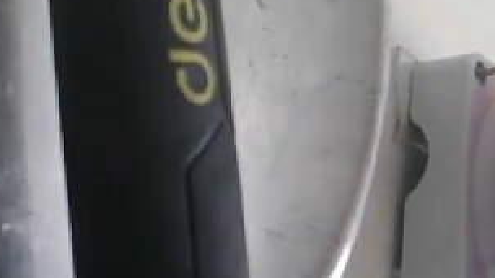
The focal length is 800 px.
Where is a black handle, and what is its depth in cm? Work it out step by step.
Location: (147, 117)
Endpoints: (68, 191), (238, 176)
Size in the image = sqrt((238 - 68)^2 + (191 - 176)^2) = 171 px
Physical size ≈ 2.3 cm
Depth = focal length * physical size / size in the image = 800 * 2.3 / 171 = 10.8 cm
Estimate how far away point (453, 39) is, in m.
0.280
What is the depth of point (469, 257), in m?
0.224
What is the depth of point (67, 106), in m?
0.108
